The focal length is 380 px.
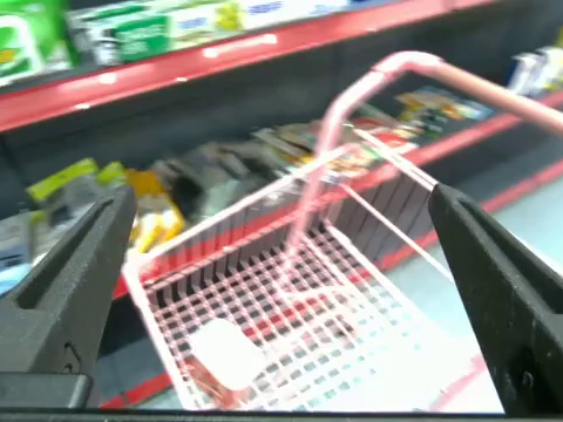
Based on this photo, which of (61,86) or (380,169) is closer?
(61,86)

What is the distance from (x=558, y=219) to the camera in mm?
1764

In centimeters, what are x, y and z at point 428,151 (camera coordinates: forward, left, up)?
(108.6, -39.8, 16.1)

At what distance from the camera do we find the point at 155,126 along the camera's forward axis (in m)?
0.936

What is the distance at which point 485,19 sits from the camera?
128.4 cm

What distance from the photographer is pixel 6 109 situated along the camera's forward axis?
0.453m

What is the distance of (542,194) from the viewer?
6.110ft

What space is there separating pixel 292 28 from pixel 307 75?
46.7cm

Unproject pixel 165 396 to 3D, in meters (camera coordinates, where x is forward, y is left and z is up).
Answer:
(1.045, 0.322, -0.518)

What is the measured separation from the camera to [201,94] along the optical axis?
3.124 feet

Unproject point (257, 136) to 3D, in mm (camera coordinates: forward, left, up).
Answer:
(1054, 68, 203)

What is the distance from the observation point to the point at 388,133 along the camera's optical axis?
1111mm

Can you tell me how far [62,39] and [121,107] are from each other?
1.354ft

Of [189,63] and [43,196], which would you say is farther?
[43,196]

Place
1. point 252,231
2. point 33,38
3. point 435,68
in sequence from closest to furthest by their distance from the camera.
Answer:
point 33,38 → point 435,68 → point 252,231

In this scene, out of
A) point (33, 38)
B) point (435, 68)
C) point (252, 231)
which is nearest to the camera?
point (33, 38)

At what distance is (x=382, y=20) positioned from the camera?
2.336 feet

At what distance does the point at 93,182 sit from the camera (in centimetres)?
84.5

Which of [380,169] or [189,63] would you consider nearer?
[189,63]

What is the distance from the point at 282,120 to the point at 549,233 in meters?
1.319

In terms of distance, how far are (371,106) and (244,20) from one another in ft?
2.334

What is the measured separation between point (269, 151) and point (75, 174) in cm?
47.6

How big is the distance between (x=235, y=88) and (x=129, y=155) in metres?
0.319
